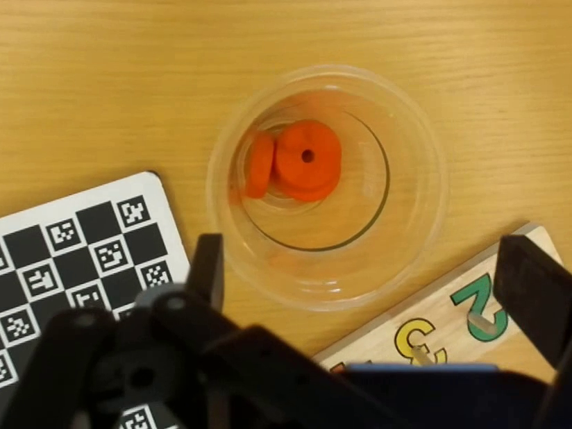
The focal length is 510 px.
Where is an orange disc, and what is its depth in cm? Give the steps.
Pixel: (259, 167)
Edge pixels: (257, 198), (261, 131)
Apparent size = sqrt((261 - 257)^2 + (198 - 131)^2) = 67 px
Actual size: about 3.8 cm
Depth = focal length * actual size / apparent size = 510 * 3.8 / 67 = 28.9 cm
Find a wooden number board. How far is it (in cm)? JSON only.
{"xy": [450, 322], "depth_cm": 31.2}
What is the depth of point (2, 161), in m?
0.283
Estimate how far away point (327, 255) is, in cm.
31.1
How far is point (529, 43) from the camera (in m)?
0.310
